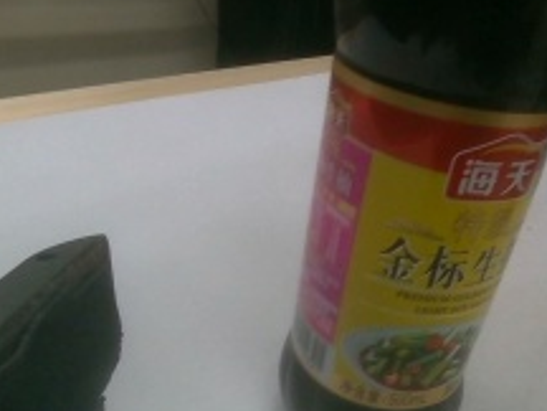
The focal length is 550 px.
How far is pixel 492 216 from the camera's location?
134 millimetres

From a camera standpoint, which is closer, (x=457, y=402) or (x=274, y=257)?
(x=457, y=402)

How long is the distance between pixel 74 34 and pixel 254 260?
1.489 metres

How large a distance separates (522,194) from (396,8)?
0.057 m

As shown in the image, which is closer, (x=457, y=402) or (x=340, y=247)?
(x=340, y=247)

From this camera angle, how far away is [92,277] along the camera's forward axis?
0.276ft

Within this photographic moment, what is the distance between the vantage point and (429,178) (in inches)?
5.06

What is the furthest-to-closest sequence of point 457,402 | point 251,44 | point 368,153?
point 251,44, point 457,402, point 368,153

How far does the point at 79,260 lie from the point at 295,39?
58.77 inches

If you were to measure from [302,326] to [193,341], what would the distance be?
7.5 centimetres

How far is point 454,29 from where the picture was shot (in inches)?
4.46

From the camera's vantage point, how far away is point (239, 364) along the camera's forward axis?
0.736ft

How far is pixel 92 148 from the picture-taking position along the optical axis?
0.379 m

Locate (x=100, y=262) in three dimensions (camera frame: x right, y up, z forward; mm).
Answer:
(-27, -9, 87)

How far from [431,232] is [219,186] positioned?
229 millimetres

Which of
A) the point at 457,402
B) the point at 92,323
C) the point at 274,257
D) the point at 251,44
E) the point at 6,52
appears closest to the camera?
the point at 92,323

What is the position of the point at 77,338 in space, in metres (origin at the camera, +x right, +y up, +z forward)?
(-0.028, -0.019, 0.079)

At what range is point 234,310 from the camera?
0.253 m

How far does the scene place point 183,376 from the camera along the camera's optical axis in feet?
0.708

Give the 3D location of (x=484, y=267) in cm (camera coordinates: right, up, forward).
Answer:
(5.7, -1.7, 14.3)

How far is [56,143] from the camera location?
1.238 ft

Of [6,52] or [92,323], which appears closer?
[92,323]

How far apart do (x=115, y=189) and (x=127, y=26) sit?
147.9 centimetres
